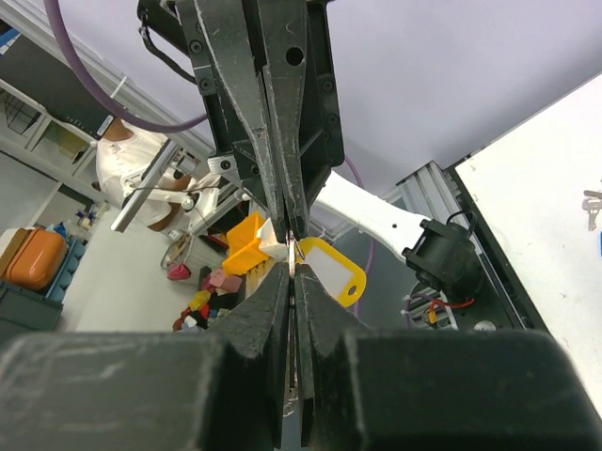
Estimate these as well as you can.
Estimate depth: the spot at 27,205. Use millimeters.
2604 millimeters
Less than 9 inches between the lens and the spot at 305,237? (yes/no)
Yes
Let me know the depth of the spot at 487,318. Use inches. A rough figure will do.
21 inches
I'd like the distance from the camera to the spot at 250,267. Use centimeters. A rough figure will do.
105 centimeters
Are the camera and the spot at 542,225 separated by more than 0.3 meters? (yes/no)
Yes
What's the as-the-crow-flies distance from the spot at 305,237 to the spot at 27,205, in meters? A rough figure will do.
3.13 meters
